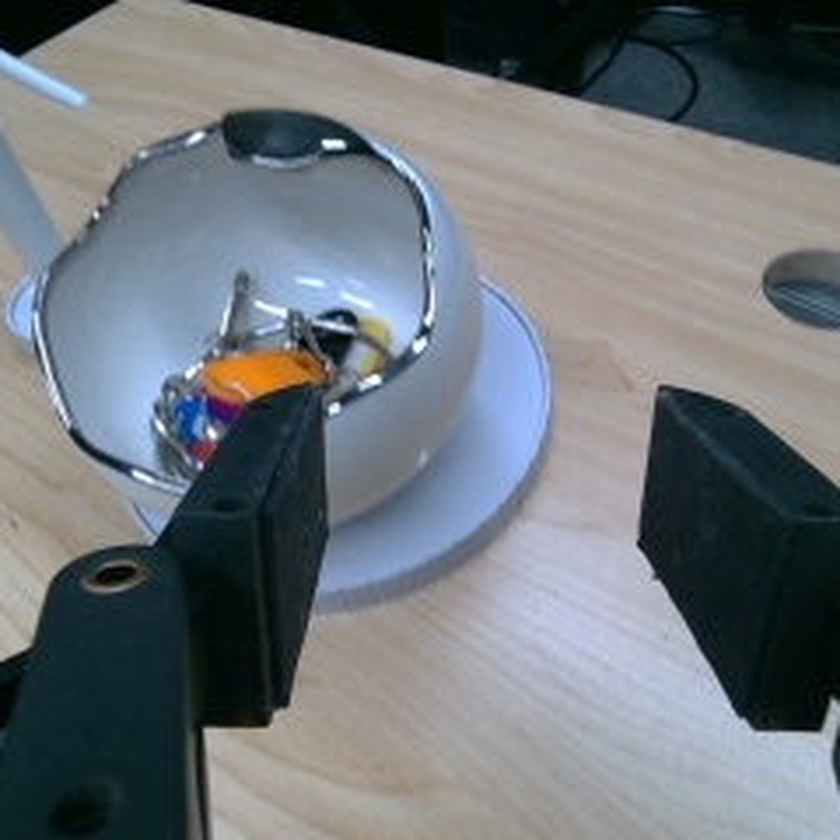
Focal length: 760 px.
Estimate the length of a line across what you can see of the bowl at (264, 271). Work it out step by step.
Actual size ~ 13.6 cm
Opposite edges: (37, 306), (481, 325)
Apparent size = sqrt((481 - 37)**2 + (325 - 306)**2) = 444 px
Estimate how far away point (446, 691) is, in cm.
23.3
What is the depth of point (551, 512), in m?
0.266
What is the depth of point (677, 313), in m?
0.318
